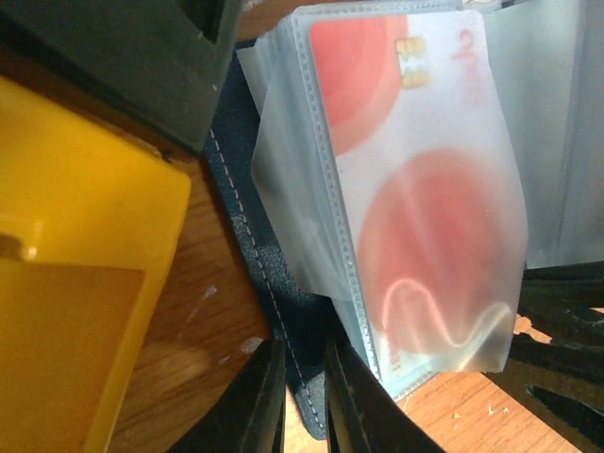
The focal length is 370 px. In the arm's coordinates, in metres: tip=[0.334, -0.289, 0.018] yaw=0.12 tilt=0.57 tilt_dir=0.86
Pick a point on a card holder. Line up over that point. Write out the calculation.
Card holder: pixel (271, 288)
Where the gripper would land: (299, 358)
Gap right in the picture ≈ -0.007 m
Gap up in the picture ≈ 0.019 m
Picture right, in the arm's axes = (cos(yaw), sin(yaw)) = (cos(0.12), sin(0.12)) = (0.993, 0.120)
Picture up, in the arm's axes = (-sin(yaw), cos(yaw)) = (-0.120, 0.993)
Move = gap right * picture right + gap up * picture up = -0.007 * (0.993, 0.120) + 0.019 * (-0.120, 0.993) = (-0.009, 0.018) m
Goal = tip + move = (0.334, -0.289) + (-0.009, 0.018) = (0.325, -0.271) m
Length of the move = sqrt((-0.009)^2 + 0.018^2) = 0.02012 m
Lined up before moving (within 0.02 m)? 0.02012 >= 0.02, so no
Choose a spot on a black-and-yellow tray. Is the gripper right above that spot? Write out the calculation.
Black-and-yellow tray: pixel (85, 263)
Where the gripper would land: (299, 358)
Gap right in the picture ≈ -0.044 m
Gap up in the picture ≈ 0.035 m
Picture right, in the arm's axes = (cos(yaw), sin(yaw)) = (cos(0.12), sin(0.12)) = (0.993, 0.120)
Picture up, in the arm's axes = (-sin(yaw), cos(yaw)) = (-0.120, 0.993)
Move = gap right * picture right + gap up * picture up = -0.044 * (0.993, 0.120) + 0.035 * (-0.120, 0.993) = (-0.048, 0.029) m
Goal = tip + move = (0.334, -0.289) + (-0.048, 0.029) = (0.286, -0.260) m
Length of the move = sqrt((-0.048)^2 + 0.029^2) = 0.056 m
Lined up (within 0.02 m)? 0.056 >= 0.02, so no
